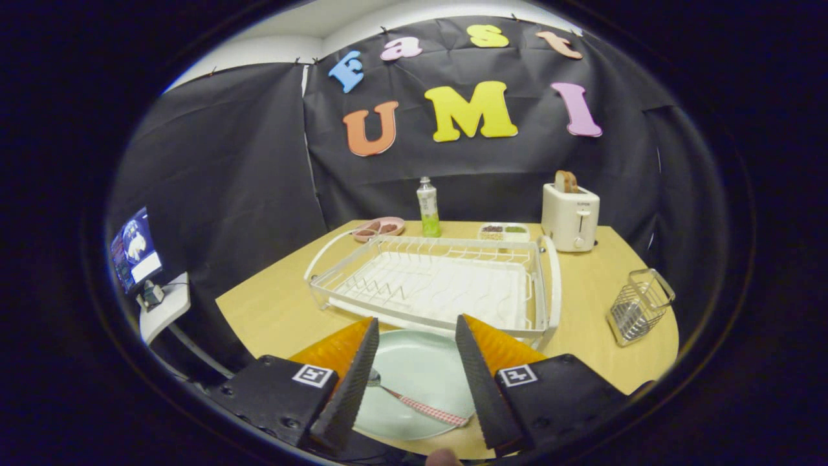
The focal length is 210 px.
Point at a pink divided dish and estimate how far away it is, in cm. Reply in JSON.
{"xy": [380, 229], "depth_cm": 79.8}
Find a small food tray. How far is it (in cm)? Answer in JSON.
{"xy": [504, 232], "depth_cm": 66.0}
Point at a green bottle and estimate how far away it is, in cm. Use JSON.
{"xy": [427, 208], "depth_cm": 64.3}
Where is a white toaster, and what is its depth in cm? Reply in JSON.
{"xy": [570, 217], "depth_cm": 41.4}
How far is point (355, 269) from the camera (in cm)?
50.0
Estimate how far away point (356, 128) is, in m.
0.851
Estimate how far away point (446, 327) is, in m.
0.235
